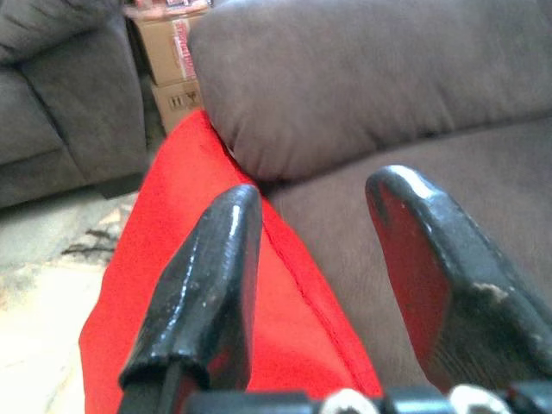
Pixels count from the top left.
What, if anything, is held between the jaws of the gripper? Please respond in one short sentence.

The gripper is not holding anything between its jaws.

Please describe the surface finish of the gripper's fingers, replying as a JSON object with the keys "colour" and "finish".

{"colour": "black", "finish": "glossy"}

Tell me the distance between the camera and the spot at x=185, y=170. I need it in cm. Roughly is fine.

35

How far into the scene is the spot at x=340, y=213, counting from the camera, in cm? Roughly is fine.

33

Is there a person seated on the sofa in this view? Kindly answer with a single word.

No

